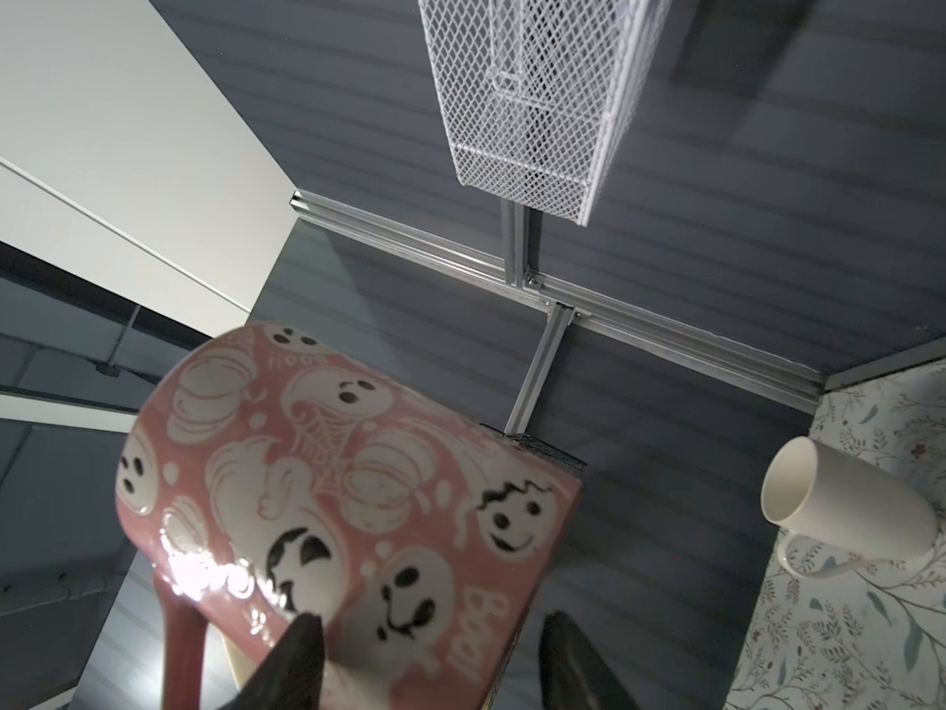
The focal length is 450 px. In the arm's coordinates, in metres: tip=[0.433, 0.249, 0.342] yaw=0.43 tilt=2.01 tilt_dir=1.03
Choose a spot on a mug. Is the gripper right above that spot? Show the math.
Mug: at (342, 486)
Where the gripper would land: (428, 634)
Error right in the picture ≈ 0.016 m (as if seen from straight overhead; perspective puts the point's pixel left of the landing spot)
Error up in the picture ≈ -0.002 m
Picture right, in the arm's axes = (cos(yaw), sin(yaw)) = (cos(0.43), sin(0.43)) = (0.909, 0.417)
Picture up, in the arm's axes = (-sin(yaw), cos(yaw)) = (-0.417, 0.909)
Move = error right × picture right + error up × picture up = 0.016 × (0.909, 0.417) + (-0.002) × (-0.417, 0.909) = (0.015, 0.005) m
Target = tip + move = (0.433, 0.249) + (0.015, 0.005) = (0.448, 0.254) m
Length of the move = √(0.015² + 0.005²) = 0.016 m
Lined up (within 0.02 m)? 0.016 < 0.02, so yes
